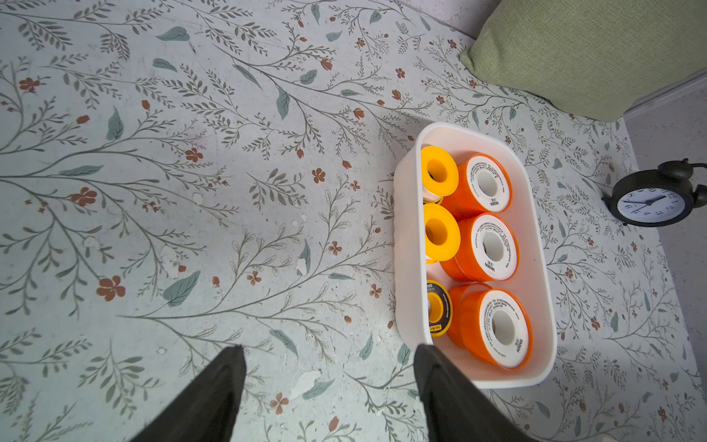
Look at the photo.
Q1. does the plain yellow sealing tape spool at pixel (440, 172) fall within 57 centimeters of gripper tips
Return JSON.
A1. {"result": true}

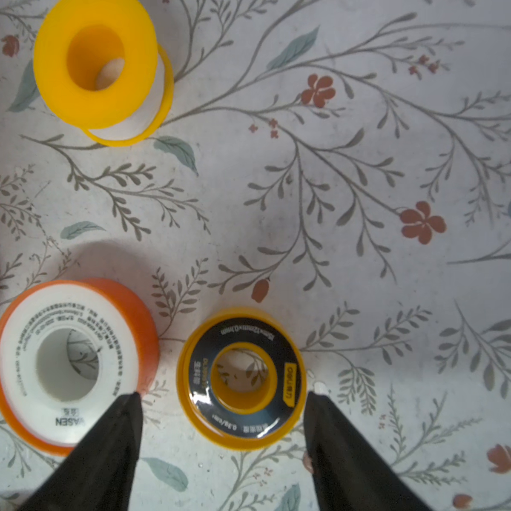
Q2. does the yellow spool at pixel (223, 412) fall within 2.1 centimeters of gripper tips
Return JSON.
A2. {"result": false}

